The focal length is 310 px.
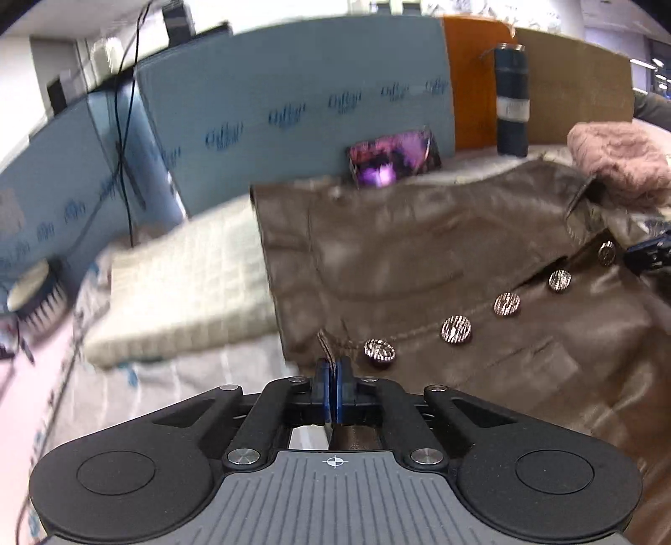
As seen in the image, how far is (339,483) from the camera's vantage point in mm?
52

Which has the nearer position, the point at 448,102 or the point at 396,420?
the point at 396,420

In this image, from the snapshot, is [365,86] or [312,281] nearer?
[312,281]

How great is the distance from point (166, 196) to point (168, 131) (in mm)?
184

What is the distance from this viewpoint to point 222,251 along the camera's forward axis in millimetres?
290

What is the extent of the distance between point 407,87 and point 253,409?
48.9 cm

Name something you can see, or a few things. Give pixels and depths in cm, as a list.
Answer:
- folded cream knit sweater (184, 289): 26.7 cm
- brown leather jacket (440, 260): 26.7 cm

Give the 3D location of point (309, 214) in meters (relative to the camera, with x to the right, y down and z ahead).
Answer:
(-0.026, -0.071, 0.293)

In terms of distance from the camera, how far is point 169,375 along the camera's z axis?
223mm

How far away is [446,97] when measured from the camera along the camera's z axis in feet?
1.43

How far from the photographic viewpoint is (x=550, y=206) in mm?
311

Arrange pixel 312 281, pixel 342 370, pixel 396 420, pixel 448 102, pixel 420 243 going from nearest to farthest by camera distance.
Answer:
pixel 396 420 < pixel 342 370 < pixel 312 281 < pixel 420 243 < pixel 448 102

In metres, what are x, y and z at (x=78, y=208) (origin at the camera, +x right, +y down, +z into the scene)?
(-0.369, -0.115, 0.322)

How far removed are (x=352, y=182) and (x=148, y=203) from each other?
31.3cm

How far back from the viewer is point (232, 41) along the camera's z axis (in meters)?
0.27

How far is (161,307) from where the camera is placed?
256 mm

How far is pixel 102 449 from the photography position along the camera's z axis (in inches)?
1.98

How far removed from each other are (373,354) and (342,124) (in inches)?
13.36
